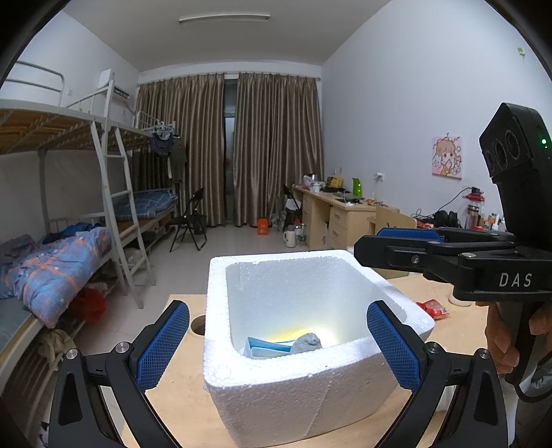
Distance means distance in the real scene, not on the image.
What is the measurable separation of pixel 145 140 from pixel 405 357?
295.7 cm

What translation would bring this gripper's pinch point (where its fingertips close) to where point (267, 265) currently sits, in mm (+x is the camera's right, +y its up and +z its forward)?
(-11, 5, 117)

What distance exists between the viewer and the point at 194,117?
286.5 centimetres

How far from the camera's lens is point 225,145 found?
324.9 cm

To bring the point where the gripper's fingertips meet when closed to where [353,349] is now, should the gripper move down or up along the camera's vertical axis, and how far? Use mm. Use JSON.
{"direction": "down", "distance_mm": 34}

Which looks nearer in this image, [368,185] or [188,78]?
[368,185]

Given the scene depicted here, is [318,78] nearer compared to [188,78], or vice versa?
[188,78]

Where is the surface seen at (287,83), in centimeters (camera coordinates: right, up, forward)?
(16.2, 268.1, 292.6)

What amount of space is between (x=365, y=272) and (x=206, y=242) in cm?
282.2

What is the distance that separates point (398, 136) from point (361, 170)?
754 mm

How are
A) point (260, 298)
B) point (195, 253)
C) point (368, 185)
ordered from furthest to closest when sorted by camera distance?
point (195, 253)
point (368, 185)
point (260, 298)

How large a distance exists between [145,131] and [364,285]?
2.57 metres

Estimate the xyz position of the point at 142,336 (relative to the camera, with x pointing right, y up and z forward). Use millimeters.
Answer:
(-57, -41, 70)

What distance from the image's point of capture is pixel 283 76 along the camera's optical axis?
2.87m

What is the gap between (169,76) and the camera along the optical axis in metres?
2.53

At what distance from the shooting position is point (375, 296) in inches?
7.65

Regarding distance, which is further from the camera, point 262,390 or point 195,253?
point 195,253

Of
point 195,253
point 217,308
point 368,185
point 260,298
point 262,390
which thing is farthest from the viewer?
point 195,253

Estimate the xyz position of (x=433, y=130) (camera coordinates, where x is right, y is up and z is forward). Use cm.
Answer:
(118.0, 83.3, 112.6)

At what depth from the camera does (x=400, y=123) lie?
4.855 feet

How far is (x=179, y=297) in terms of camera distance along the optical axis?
0.41m

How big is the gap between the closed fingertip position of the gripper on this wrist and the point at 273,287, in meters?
0.13

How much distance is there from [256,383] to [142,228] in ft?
7.97

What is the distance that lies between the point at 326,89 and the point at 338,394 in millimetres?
3903

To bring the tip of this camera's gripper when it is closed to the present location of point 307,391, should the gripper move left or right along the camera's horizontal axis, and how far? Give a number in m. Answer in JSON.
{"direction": "right", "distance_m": 0.019}

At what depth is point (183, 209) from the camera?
10.792 feet

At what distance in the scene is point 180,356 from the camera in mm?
268
